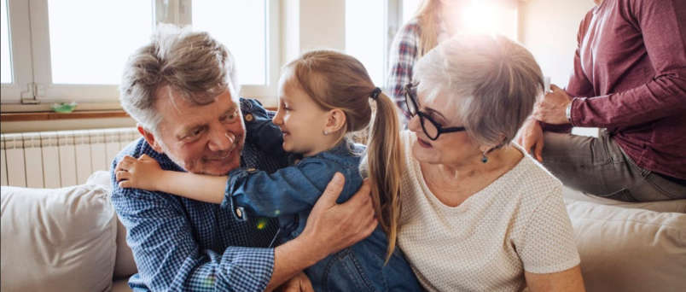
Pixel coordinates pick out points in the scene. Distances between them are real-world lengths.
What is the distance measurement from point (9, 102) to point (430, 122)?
2.64 m

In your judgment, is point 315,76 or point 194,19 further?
point 194,19

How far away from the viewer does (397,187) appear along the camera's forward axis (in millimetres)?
1253

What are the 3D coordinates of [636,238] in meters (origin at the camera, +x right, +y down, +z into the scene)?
(0.82, 0.26, 1.29)

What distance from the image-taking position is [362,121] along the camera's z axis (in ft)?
4.47

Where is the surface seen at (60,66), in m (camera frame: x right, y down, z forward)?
(-1.77, -0.50, 2.89)

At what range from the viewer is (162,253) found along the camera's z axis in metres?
1.11

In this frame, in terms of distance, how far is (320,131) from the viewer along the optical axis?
51.9 inches

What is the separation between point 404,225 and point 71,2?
269 cm

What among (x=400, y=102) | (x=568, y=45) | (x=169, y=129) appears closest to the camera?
(x=169, y=129)

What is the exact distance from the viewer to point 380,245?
4.20 feet

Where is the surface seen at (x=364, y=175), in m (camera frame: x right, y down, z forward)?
(0.06, 0.09, 1.33)

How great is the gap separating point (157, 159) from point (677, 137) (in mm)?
1696

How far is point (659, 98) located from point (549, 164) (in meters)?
0.52

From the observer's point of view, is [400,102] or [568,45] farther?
[568,45]

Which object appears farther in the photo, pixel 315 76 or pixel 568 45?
pixel 568 45

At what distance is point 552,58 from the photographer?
210 inches

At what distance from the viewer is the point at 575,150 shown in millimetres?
1866

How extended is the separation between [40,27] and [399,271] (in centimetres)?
265

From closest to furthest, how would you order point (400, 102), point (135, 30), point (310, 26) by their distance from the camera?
point (400, 102), point (135, 30), point (310, 26)

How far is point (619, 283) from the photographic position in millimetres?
1275

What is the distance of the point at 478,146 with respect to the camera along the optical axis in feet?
3.87

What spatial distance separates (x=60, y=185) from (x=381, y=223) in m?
2.17
